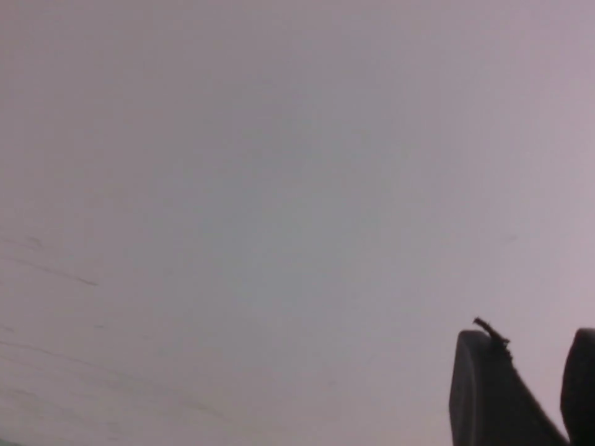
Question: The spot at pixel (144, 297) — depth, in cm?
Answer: Around 46.8cm.

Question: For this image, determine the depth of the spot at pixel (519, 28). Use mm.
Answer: Around 371mm.

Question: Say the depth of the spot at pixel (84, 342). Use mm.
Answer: Around 489mm.

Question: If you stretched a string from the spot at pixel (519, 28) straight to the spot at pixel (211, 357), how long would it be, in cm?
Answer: Around 35.1cm.

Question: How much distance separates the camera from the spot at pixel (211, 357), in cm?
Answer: Around 48.6cm.

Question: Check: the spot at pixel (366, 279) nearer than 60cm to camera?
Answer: Yes.

